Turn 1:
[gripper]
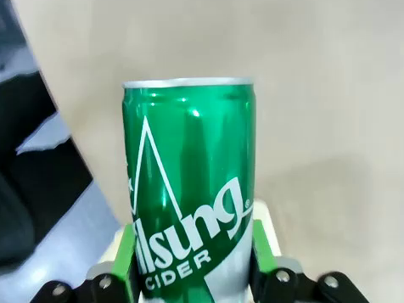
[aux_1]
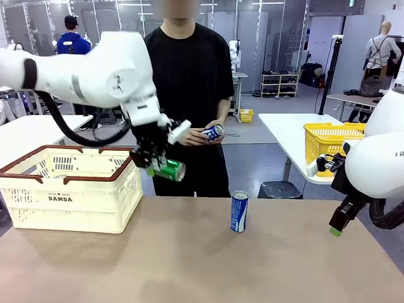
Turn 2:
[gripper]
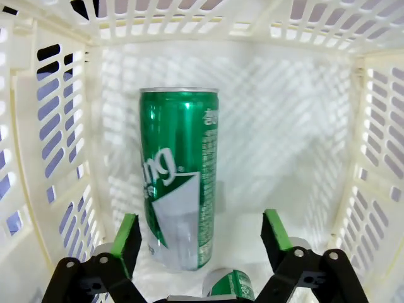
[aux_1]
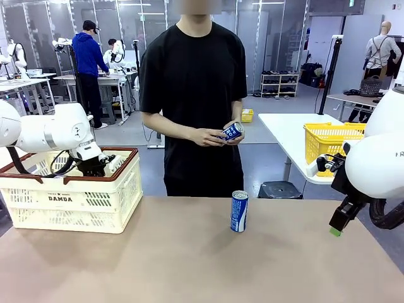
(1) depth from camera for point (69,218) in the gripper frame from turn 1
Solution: 164.6cm
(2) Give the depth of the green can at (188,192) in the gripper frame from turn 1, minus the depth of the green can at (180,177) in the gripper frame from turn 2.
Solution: -3.7cm
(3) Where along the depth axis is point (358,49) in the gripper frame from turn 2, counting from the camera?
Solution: 14.0cm
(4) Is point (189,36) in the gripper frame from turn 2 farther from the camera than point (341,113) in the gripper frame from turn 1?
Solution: no
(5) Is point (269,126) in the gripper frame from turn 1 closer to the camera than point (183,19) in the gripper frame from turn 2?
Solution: no
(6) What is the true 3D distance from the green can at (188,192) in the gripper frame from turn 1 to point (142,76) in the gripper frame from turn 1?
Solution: 31.8cm
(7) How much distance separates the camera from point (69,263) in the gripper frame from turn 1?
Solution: 179.0cm
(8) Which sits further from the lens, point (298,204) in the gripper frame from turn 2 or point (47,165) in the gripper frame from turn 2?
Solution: point (298,204) in the gripper frame from turn 2
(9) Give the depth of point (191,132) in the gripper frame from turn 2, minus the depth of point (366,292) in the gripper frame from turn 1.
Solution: -32.0cm
